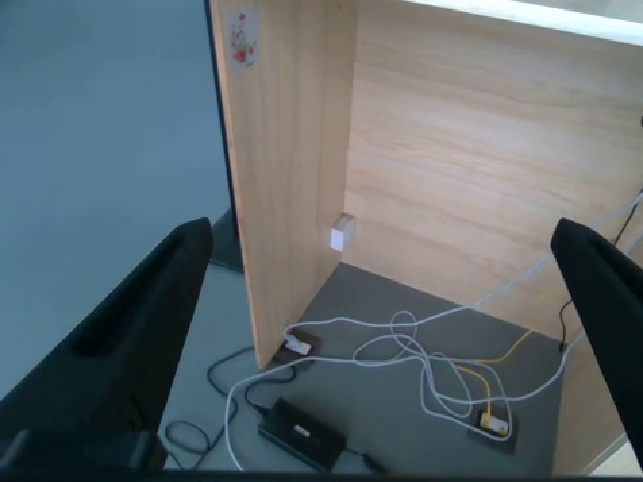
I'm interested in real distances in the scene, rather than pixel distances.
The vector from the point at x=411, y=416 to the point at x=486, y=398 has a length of 20.4 centimetres.
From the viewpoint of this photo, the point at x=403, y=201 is 120.7 centimetres away.
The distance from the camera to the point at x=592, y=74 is 84.3 centimetres.
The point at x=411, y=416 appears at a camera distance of 110.3 centimetres.
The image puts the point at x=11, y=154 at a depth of 190.2 centimetres.
